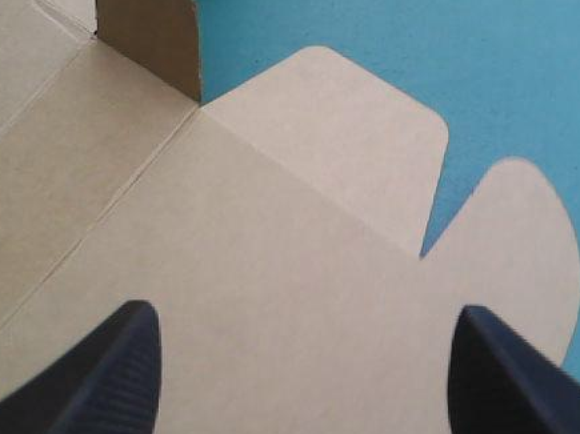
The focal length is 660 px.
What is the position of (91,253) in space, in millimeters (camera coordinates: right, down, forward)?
(-125, 23, 420)

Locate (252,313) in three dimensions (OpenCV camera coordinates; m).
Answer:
(-0.023, 0.060, 0.414)

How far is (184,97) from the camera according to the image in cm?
47.8

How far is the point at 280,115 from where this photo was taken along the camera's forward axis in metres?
0.479

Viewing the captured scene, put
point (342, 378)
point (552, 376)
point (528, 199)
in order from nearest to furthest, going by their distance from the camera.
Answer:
1. point (552, 376)
2. point (342, 378)
3. point (528, 199)

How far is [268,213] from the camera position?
0.444 m

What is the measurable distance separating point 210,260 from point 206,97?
132 mm

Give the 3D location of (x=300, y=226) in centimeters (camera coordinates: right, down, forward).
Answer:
(0.7, 0.7, 44.1)

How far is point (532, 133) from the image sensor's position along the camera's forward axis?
475 millimetres

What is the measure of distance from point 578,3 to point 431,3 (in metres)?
0.119

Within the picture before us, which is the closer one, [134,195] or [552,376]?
[552,376]

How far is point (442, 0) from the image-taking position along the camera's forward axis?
1.725ft

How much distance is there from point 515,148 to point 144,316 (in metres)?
0.408

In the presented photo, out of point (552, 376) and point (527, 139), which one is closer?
point (552, 376)

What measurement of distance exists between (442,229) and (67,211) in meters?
0.247

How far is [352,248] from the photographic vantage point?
43.6 cm

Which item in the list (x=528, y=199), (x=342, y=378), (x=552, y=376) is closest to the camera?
(x=552, y=376)

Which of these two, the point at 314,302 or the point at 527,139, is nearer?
the point at 314,302

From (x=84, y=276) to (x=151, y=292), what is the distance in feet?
0.139

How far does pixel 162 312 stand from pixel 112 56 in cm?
19.6

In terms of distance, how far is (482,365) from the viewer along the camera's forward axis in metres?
0.105

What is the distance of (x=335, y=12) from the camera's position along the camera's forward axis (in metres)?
0.520

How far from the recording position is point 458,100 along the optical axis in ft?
1.596
